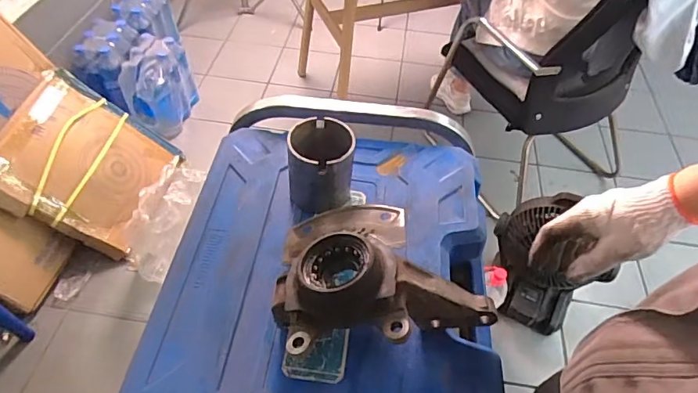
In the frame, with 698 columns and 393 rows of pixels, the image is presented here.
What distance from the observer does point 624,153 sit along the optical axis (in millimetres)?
2103

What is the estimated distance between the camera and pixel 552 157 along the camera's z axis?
1.940 m

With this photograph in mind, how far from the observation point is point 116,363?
141.1cm

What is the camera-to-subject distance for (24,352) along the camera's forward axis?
1387 mm

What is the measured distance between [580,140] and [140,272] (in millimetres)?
1798

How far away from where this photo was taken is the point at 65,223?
1.523 meters

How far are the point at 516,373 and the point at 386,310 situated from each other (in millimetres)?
1163

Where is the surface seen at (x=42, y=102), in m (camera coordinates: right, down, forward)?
(-1.122, -0.343, 1.696)

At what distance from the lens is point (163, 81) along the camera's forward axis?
197.9 cm

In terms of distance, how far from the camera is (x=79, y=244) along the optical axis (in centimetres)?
157.1

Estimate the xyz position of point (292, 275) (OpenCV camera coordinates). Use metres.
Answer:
(-0.062, 0.085, 0.503)

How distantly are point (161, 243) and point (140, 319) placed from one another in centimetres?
27.7

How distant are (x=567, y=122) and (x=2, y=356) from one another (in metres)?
1.909

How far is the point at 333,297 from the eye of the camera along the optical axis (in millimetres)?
455

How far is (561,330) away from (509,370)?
200 mm

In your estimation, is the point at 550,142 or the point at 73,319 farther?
the point at 550,142

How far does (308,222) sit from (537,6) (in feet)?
3.994

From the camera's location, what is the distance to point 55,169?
154.8 centimetres

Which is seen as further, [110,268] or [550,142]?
[550,142]

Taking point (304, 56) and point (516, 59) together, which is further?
point (304, 56)

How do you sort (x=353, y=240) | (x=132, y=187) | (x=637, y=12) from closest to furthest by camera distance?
(x=353, y=240)
(x=637, y=12)
(x=132, y=187)

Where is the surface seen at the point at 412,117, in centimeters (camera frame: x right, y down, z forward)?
(10.3, -12.8, 74.6)

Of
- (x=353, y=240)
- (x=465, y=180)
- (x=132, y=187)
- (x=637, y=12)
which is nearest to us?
(x=353, y=240)
